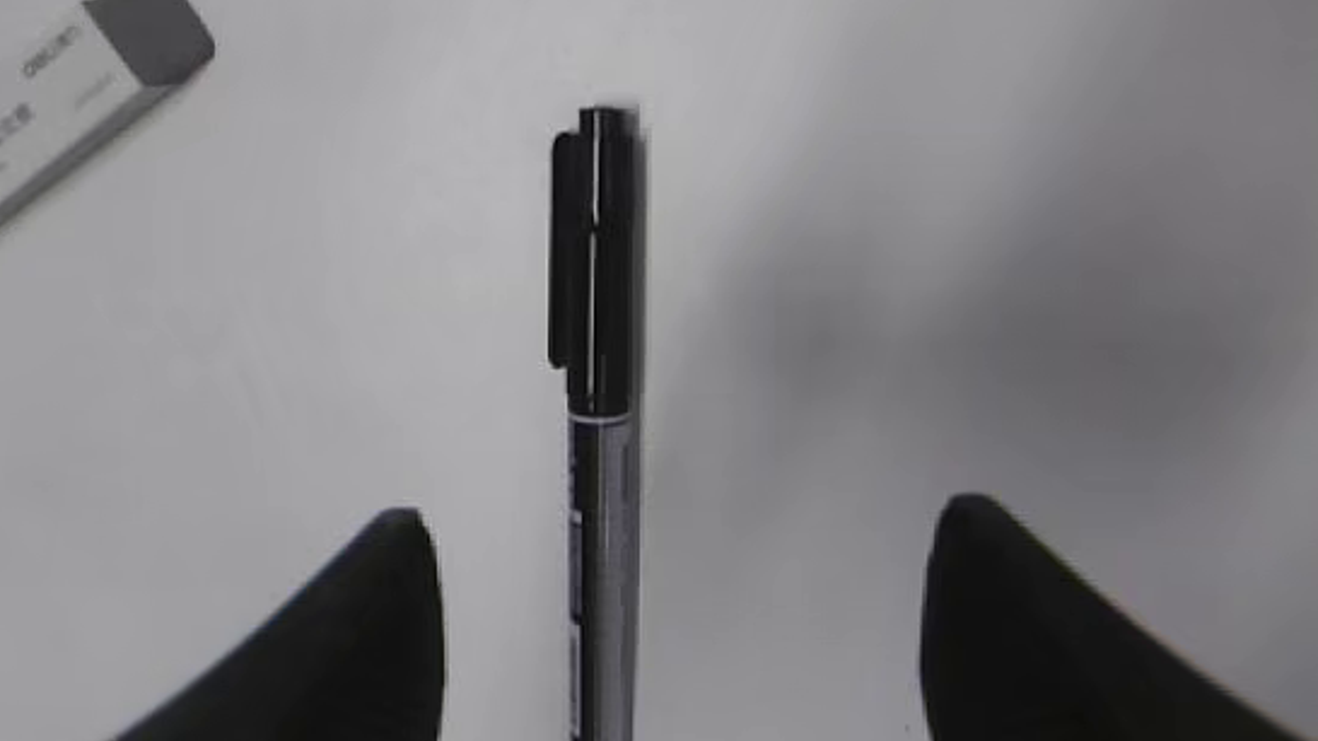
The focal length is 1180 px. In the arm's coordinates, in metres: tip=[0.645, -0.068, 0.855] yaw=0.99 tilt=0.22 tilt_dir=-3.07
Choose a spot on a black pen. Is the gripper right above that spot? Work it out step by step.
Black pen: pixel (599, 165)
Spot straight below the gripper: (742, 376)
Offset right in the image ≈ -0.023 m
Offset up in the image ≈ 0.036 m
Image right, in the arm's axes = (cos(yaw), sin(yaw)) = (cos(0.99), sin(0.99)) = (0.549, 0.836)
Image up, in the arm's axes = (-sin(yaw), cos(yaw)) = (-0.836, 0.549)
Move = offset right × image right + offset up × image up = -0.023 × (0.549, 0.836) + 0.036 × (-0.836, 0.549) = (-0.043, 0.001) m
Goal = tip + move = (0.645, -0.068) + (-0.043, 0.001) = (0.602, -0.067) m
Length of the move = √((-0.043)² + 0.001²) = 0.043 m
Lined up (within 0.02 m)? 0.043 ≥ 0.02, so no
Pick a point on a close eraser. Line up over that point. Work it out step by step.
Close eraser: pixel (100, 68)
Spot straight below the gripper: (742, 376)
Offset right in the image ≈ -0.101 m
Offset up in the image ≈ 0.051 m
Image right, in the arm's axes = (cos(yaw), sin(yaw)) = (cos(0.99), sin(0.99)) = (0.549, 0.836)
Image up, in the arm's axes = (-sin(yaw), cos(yaw)) = (-0.836, 0.549)
Move = offset right × image right + offset up × image up = -0.101 × (0.549, 0.836) + 0.051 × (-0.836, 0.549) = (-0.098, -0.056) m
Goal = tip + move = (0.645, -0.068) + (-0.098, -0.056) = (0.547, -0.124) m
Length of the move = √((-0.098)² + (-0.056)²) = 0.113 m
Already lined up (within 0.02 m)? 0.113 ≥ 0.02, so no
